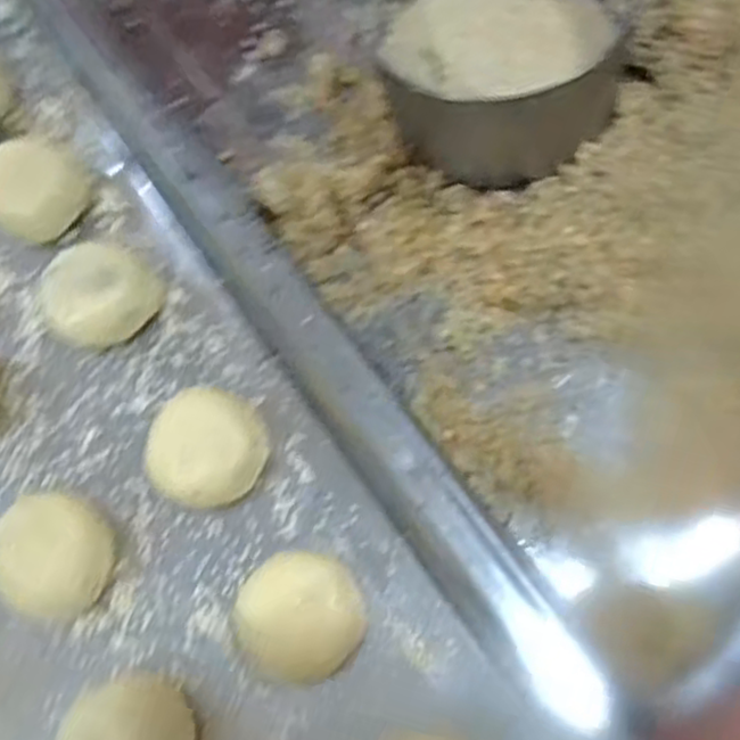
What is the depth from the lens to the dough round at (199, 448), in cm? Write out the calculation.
Edges: (144, 449), (270, 449)
True span across the view ≈ 5.8 cm
Span in pixels = 270 - 144 = 126 px
Focal length ≈ 790 px
Distance from the camera = focal length × true span / span in pixels = 790 × 5.8 / 126 = 36.4 cm
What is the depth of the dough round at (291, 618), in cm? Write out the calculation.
Edges: (230, 618), (367, 618)
True span across the view ≈ 5.8 cm
Span in pixels = 367 - 230 = 137 px
Distance from the camera = focal length × true span / span in pixels = 790 × 5.8 / 137 = 33.4 cm
